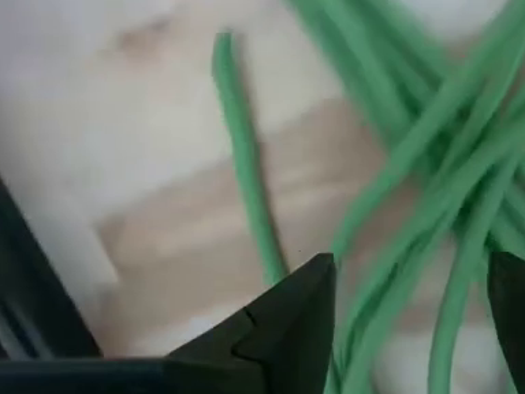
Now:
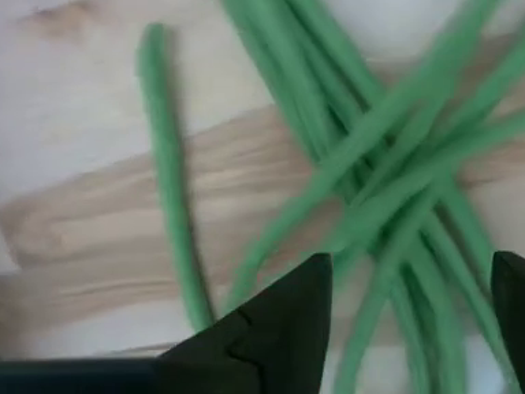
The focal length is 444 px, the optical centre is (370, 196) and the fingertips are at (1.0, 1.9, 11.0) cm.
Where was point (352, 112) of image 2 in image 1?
[423, 91]
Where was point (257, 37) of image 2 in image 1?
[324, 30]
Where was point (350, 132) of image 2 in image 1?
[423, 111]
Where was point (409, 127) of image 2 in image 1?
[483, 97]
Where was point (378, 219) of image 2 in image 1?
[459, 193]
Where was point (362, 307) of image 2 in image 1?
[449, 286]
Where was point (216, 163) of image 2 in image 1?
[294, 157]
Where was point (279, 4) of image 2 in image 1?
out of view
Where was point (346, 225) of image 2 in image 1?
[430, 201]
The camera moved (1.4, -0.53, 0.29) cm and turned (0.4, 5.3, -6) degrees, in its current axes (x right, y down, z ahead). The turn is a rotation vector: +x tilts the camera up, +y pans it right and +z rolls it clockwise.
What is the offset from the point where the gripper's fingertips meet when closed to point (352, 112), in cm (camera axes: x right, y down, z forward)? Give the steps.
Same point in image 1: (423, 91)
Lens distortion: small
With the camera's turn undone = (423, 91) rotated by (-0.4, -5.3, 6) degrees = (392, 99)
Shift in x = 392 - 352 = 40 px
Pixels from centre = 392 - 370 = 22 px
Depth = (focal length * move right - pixels from centre * move ahead) / shift = (444 * 1.4 - 22 * 0.29) / 40 = (621.6 - 6.38) / 40 = 615.22 / 40 = 15.4 cm
Right of the camera = (x - centre x) * depth / focal length = (352 - 370) * 15.4 / 444 = -0.6 cm
Down from the camera = (y - centre y) * depth / focal length = (112 - 196) * 15.4 / 444 = -2.9 cm
From the fingertips = (right, down, depth) - fingertips = (-0.6, -2.9, 15.4) - (1.0, 1.9, 11.0) = (-1.6, -4.8, 4.4) cm
Between the fingers? no
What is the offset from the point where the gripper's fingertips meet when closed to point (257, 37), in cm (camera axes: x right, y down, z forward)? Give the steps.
Same point in image 1: (324, 30)
Lens distortion: small
With the camera's turn undone = (324, 30) rotated by (-0.4, -5.3, 6) degrees = (300, 25)
Shift in x = 300 - 257 = 43 px
Pixels from centre = 300 - 370 = -70 px
Depth = (focal length * move right - pixels from centre * move ahead) / shift = (444 * 1.4 - (-70) * 0.29) / 43 = (621.6 - (-20.3)) / 43 = 641.9 / 43 = 14.9 cm
Right of the camera = (x - centre x) * depth / focal length = (257 - 370) * 14.9 / 444 = -3.8 cm
Down from the camera = (y - centre y) * depth / focal length = (37 - 196) * 14.9 / 444 = -5.3 cm
From the fingertips = (right, down, depth) - fingertips = (-3.8, -5.3, 14.9) - (1.0, 1.9, 11.0) = (-4.8, -7.2, 3.9) cm
Between the fingers? no
